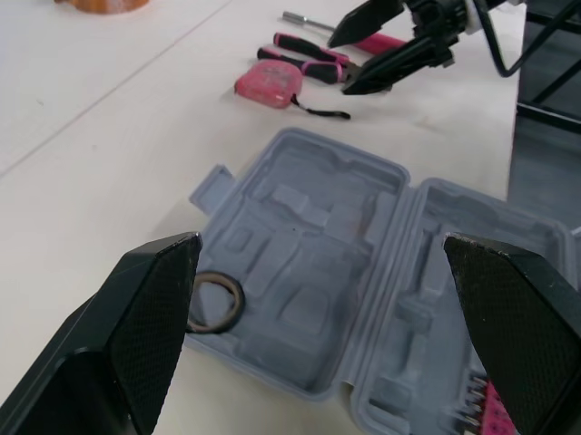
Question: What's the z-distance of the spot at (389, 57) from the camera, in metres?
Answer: Depth: 0.301 metres.

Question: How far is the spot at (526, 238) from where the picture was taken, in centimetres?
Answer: Around 27.4 centimetres.

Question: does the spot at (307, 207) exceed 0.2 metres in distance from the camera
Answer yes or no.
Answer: yes

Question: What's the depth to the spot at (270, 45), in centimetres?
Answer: Maybe 43.0 centimetres.

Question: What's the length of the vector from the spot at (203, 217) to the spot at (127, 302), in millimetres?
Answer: Best guess: 215 millimetres.

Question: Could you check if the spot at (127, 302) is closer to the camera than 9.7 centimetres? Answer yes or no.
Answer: yes

